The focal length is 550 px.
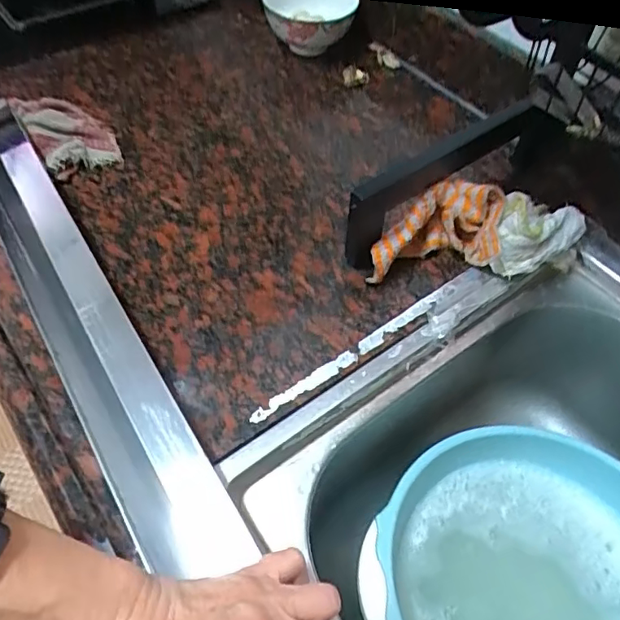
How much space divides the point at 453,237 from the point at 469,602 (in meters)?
0.32

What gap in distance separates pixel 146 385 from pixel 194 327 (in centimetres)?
6.9

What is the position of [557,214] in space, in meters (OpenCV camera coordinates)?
(0.223, -0.086, 0.497)

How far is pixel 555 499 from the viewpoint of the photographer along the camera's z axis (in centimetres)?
52.7

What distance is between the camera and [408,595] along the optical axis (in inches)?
18.35

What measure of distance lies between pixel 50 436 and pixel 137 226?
215 mm

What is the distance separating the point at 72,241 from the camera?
477 millimetres

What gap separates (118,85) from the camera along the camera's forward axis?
2.045 feet

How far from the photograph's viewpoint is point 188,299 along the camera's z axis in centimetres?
47.6

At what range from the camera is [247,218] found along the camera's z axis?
0.54m

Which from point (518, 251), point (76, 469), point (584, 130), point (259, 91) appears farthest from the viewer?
point (259, 91)

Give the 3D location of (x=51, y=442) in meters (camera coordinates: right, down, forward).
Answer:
(-0.185, 0.095, 0.395)

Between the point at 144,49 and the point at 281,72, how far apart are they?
0.21 m

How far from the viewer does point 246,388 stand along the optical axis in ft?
1.42

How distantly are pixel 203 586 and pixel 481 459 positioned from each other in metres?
0.33

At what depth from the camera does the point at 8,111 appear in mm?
557

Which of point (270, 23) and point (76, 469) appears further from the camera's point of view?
point (270, 23)

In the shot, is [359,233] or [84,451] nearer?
[84,451]

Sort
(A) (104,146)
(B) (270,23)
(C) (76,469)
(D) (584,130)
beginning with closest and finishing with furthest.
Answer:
1. (C) (76,469)
2. (D) (584,130)
3. (A) (104,146)
4. (B) (270,23)

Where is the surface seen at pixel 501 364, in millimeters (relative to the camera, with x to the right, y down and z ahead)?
(194, 56, 558)

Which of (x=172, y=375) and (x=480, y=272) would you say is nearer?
(x=172, y=375)

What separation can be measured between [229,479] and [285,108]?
43.7 centimetres

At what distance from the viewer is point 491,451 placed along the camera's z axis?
21.09 inches
